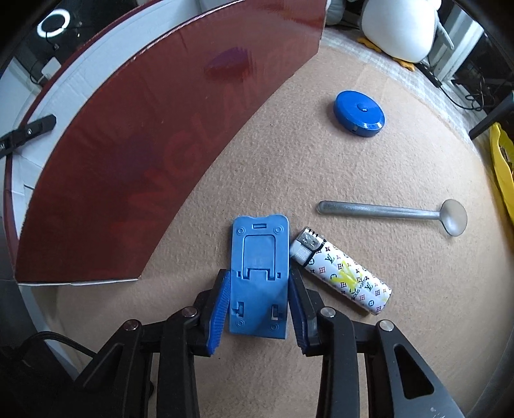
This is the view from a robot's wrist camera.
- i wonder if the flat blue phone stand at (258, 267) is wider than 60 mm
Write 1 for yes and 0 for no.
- 0
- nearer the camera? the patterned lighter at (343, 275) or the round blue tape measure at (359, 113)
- The patterned lighter is nearer the lens.
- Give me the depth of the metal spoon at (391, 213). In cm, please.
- Around 12.8 cm.
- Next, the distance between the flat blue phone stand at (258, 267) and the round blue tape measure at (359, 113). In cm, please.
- Roughly 15.0 cm in a straight line.
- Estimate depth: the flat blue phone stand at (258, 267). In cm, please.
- Depth: 11.4 cm.
